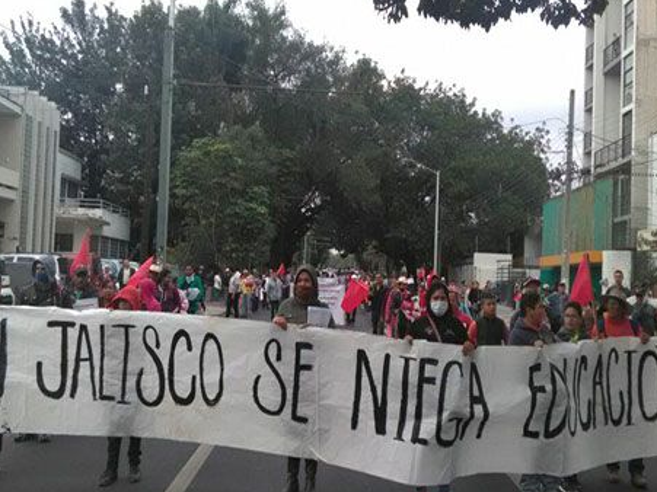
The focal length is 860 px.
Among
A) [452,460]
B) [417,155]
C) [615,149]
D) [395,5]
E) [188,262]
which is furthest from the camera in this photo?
[417,155]

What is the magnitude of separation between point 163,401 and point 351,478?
5.62ft

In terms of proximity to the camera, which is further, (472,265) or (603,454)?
(472,265)

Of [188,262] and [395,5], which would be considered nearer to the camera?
[395,5]

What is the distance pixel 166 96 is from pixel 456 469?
15.9 m

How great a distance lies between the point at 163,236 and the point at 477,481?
14146 mm

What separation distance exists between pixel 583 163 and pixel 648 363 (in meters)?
46.2

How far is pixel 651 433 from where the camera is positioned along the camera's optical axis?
695 cm

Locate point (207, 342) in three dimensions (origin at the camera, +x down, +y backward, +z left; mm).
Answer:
(745, -6632, 928)

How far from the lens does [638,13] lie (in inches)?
1636

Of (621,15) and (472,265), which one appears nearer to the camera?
(621,15)

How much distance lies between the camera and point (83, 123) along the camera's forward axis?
2354 inches

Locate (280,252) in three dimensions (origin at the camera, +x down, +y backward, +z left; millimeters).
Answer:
(463, -60666, 3378)

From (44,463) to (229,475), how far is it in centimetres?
161

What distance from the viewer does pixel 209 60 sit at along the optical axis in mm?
49802

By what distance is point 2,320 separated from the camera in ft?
22.7

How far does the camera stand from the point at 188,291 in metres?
18.7

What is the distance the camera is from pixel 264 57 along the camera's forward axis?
51.4 metres

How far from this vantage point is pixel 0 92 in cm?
3926

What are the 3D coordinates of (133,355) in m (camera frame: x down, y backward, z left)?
(0.86, -6.73, 1.52)

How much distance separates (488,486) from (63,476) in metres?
3.42

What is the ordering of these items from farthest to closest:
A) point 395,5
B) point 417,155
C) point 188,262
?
point 417,155 > point 188,262 > point 395,5

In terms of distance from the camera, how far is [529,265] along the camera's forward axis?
2264 inches
